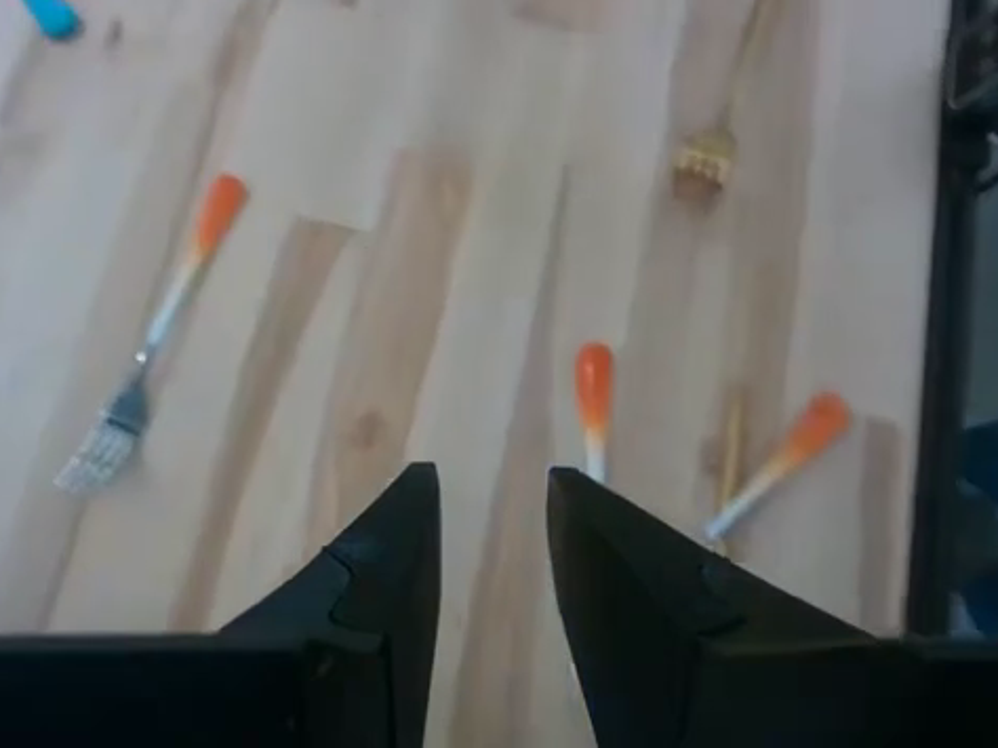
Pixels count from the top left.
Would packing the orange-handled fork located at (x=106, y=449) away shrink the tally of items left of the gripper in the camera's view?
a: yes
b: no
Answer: a
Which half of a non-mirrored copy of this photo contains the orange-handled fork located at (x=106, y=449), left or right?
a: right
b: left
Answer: b
